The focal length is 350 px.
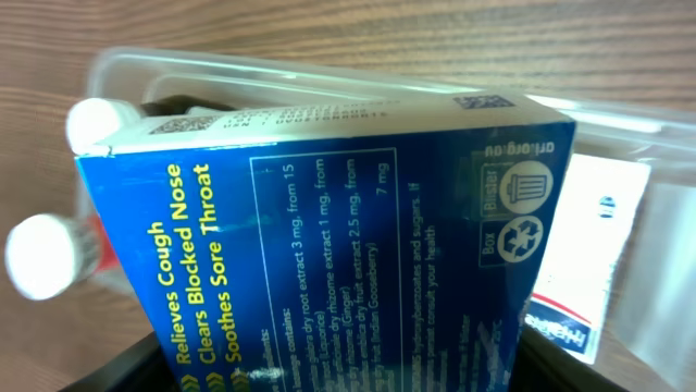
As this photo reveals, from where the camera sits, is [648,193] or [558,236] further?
[648,193]

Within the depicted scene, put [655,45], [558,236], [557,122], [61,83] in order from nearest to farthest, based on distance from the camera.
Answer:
[557,122] < [558,236] < [655,45] < [61,83]

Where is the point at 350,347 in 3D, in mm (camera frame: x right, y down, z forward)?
(1, 29, 66)

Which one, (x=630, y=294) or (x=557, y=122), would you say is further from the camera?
(x=630, y=294)

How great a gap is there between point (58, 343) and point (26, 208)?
142mm

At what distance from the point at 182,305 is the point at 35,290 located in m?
0.144

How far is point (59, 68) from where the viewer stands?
330mm

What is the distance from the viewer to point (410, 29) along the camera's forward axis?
23.9 cm

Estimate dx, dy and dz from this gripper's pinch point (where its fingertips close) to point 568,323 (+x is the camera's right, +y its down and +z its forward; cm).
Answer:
(11.6, 3.2, 8.7)

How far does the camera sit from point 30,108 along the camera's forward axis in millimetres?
345

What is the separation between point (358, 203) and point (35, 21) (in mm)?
441

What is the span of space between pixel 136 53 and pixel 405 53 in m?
0.233

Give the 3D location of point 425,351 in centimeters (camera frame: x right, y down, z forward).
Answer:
(1.5, 3.0, 6.7)

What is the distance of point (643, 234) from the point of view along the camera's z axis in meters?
0.211

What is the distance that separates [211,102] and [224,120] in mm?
249

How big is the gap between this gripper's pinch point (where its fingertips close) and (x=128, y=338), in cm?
32.8

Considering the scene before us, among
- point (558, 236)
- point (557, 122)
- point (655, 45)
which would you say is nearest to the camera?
point (557, 122)

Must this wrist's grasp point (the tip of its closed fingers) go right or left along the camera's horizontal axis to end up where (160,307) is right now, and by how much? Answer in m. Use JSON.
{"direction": "left", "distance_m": 0.033}

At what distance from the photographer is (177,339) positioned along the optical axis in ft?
0.218

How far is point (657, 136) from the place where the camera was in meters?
0.205

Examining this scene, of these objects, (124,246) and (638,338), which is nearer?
(124,246)

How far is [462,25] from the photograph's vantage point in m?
0.230

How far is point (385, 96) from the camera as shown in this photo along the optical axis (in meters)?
0.248

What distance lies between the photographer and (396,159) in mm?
53

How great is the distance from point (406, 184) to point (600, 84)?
0.223m

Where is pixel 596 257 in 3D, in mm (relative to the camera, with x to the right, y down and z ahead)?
(127, 32, 177)

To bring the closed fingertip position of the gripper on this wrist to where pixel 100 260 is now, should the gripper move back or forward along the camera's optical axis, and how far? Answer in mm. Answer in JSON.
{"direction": "forward", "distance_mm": 70}
